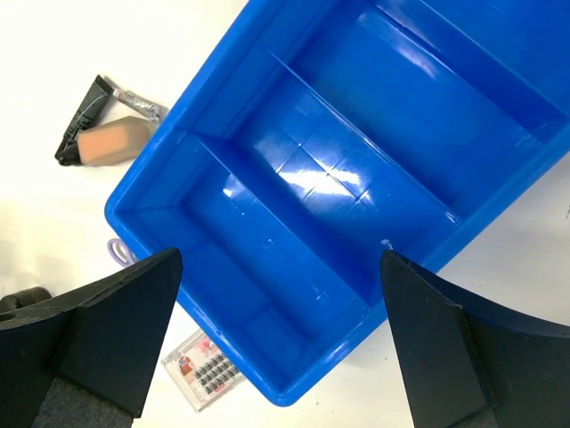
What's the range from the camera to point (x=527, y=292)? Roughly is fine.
Estimated at 262 millimeters.

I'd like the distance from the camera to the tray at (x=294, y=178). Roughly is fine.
303 millimeters from the camera.

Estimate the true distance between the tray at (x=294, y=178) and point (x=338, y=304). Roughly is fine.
~114 millimeters

